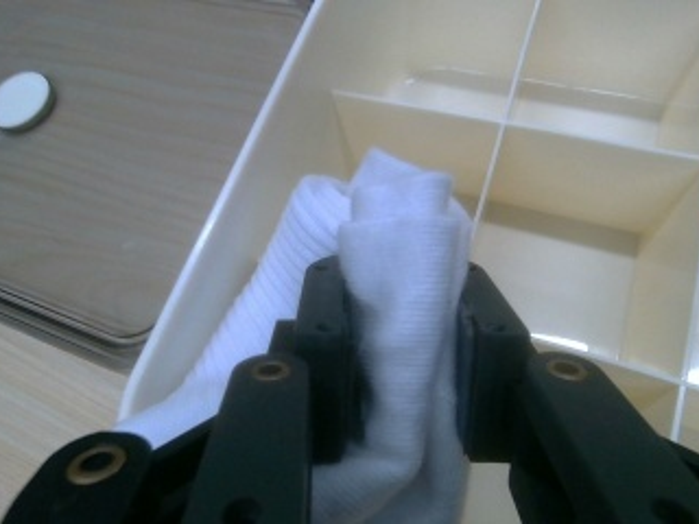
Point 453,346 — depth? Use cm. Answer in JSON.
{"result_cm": 8.5}
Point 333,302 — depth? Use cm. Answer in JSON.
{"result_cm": 8.2}
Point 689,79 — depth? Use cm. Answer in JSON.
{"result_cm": 17.5}
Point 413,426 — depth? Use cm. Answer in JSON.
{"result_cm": 8.1}
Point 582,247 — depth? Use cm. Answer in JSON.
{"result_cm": 17.8}
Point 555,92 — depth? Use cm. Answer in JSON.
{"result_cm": 20.3}
